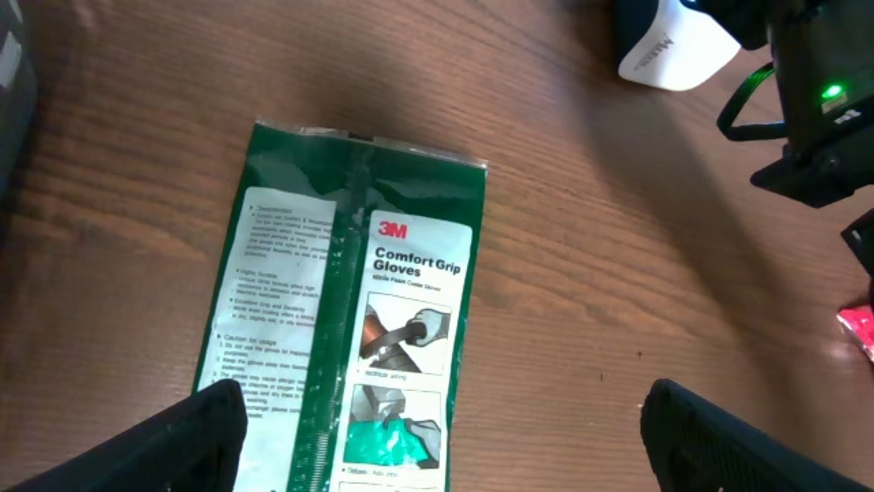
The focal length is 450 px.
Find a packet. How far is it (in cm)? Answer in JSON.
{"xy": [337, 323], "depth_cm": 23.1}
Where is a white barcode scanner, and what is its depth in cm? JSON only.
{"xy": [675, 47], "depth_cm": 33.3}
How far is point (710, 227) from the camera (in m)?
0.372
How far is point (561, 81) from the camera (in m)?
0.346
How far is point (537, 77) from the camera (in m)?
0.338
